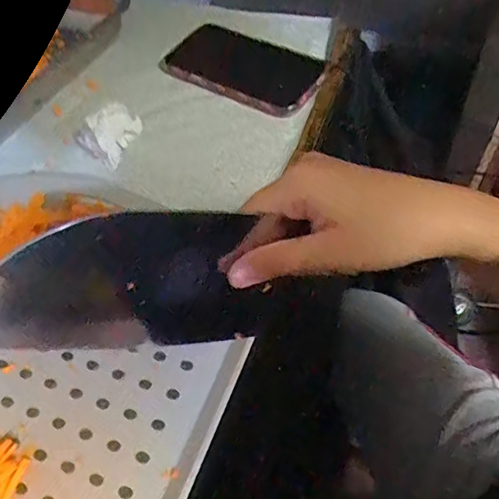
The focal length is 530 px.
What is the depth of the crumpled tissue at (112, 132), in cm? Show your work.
Edges: (125, 106), (91, 155)
Actual span parallel to the image plane ≈ 5.4 cm
Apparent span = √((125 - 91)² + (155 - 106)²) = 60 px
Depth = focal length × actual span / apparent span = 530 × 5.4 / 60 = 47.7 cm
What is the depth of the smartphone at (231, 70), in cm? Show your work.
Edges: (174, 47), (314, 93)
Actual span parallel to the image plane ≈ 14.6 cm
Apparent span = √((314 - 174)² + (93 - 47)²) = 147 px
Depth = focal length × actual span / apparent span = 530 × 14.6 / 147 = 52.6 cm
